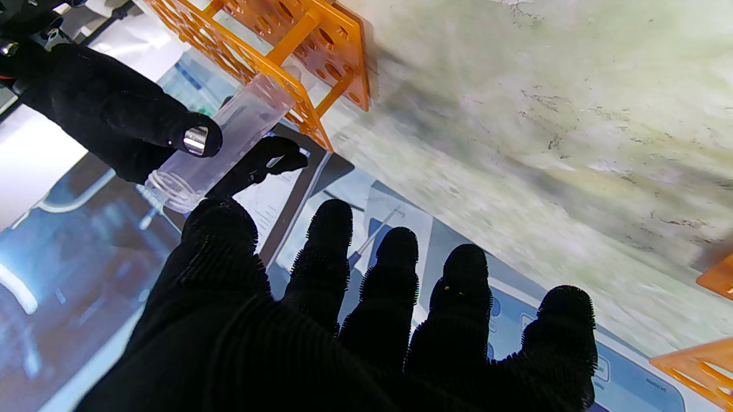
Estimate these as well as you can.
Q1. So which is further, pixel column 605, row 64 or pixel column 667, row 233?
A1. pixel column 667, row 233

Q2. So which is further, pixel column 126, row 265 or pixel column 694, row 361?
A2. pixel column 126, row 265

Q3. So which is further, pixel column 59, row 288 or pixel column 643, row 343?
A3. pixel column 59, row 288

